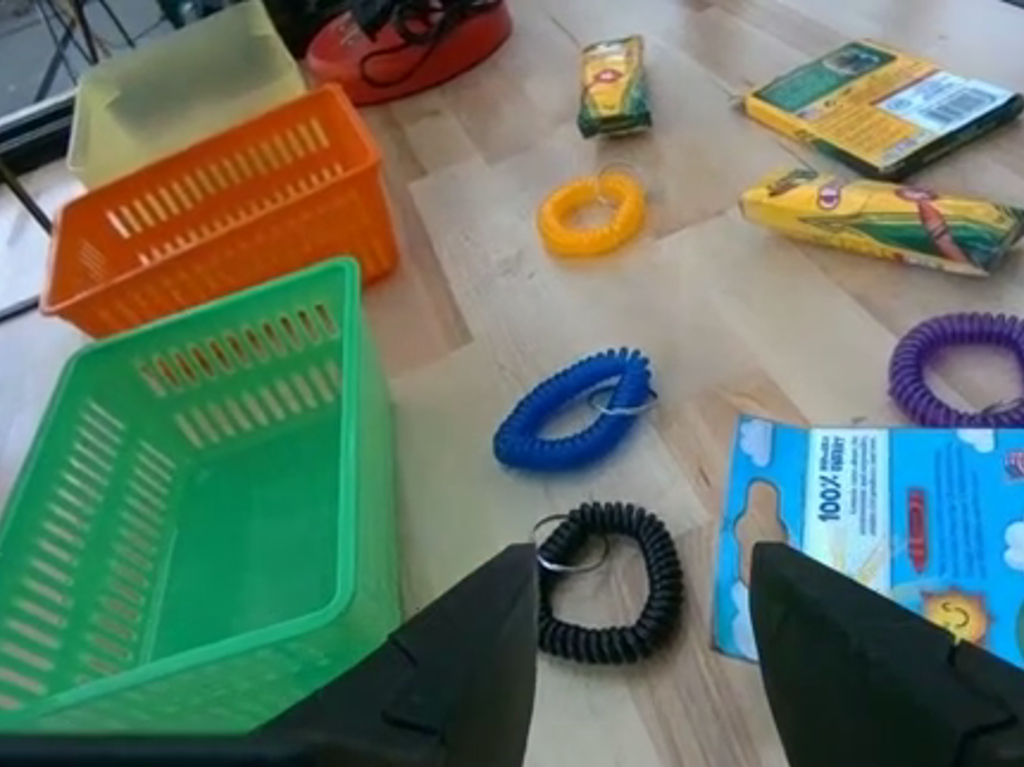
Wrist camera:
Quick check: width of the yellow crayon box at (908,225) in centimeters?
2.5 centimeters
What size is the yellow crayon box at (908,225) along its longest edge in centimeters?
9.8 centimeters
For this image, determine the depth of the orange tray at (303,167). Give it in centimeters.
40.6 centimeters
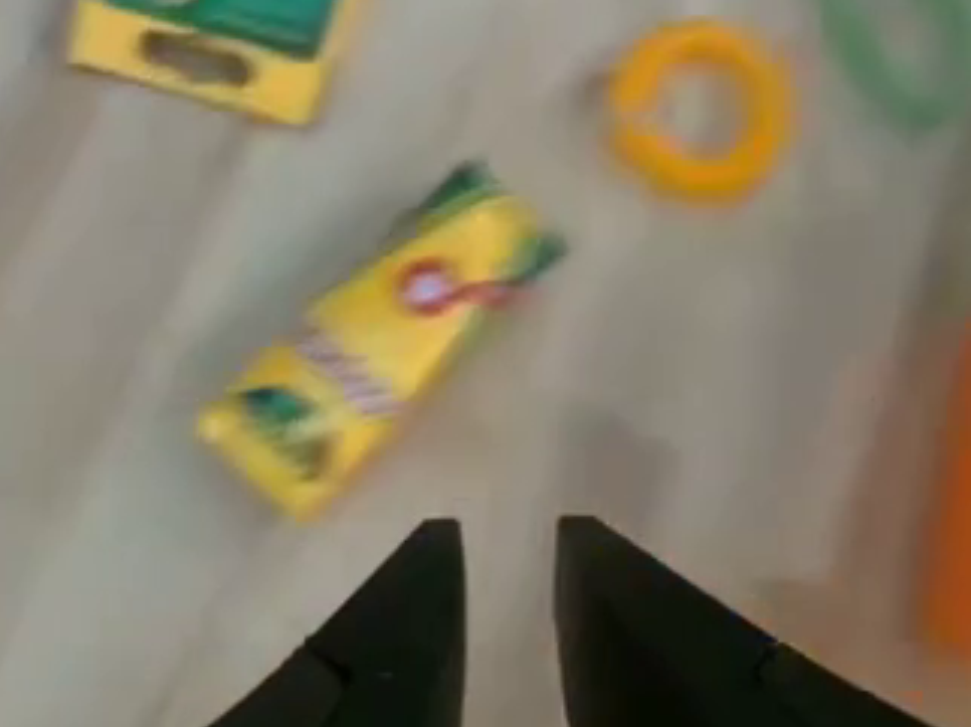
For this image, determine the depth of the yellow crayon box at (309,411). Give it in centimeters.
22.6 centimeters
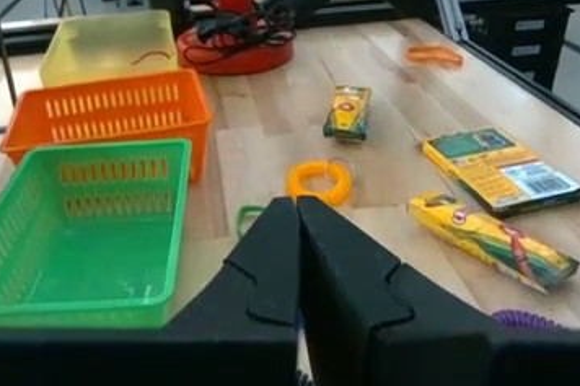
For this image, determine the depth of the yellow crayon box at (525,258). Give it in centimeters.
29.4 centimeters
